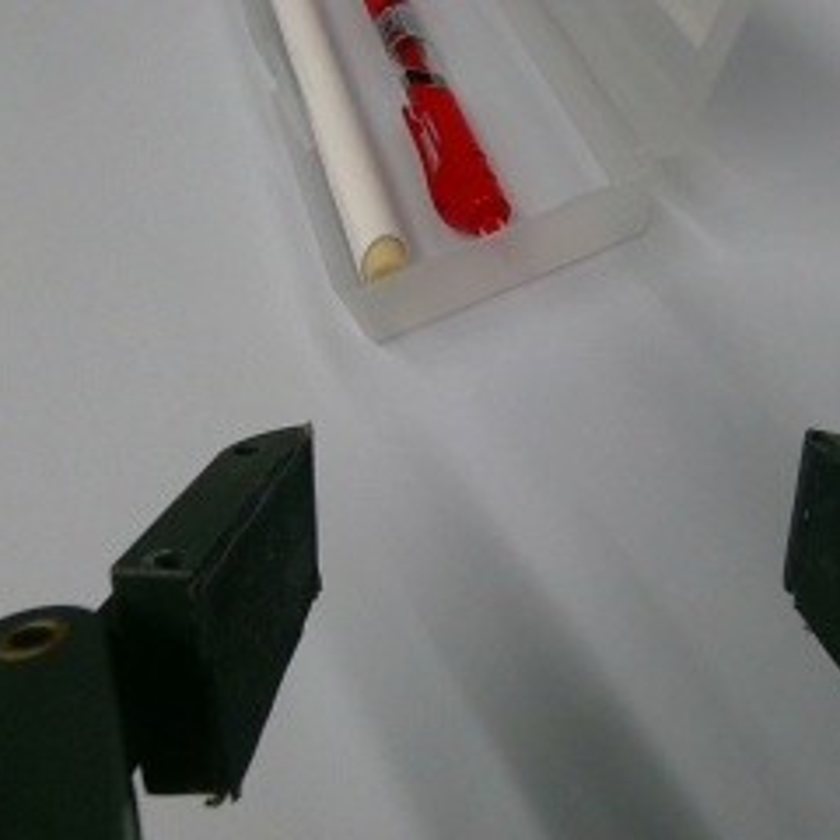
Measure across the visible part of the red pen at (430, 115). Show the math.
True size ≈ 1.5 cm
Endpoints: (407, 127), (457, 102)
Size in pixels = sqrt((457 - 407)^2 + (127 - 102)^2) = 56 px
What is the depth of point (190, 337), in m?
0.188
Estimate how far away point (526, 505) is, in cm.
15.0
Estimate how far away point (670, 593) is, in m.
0.137
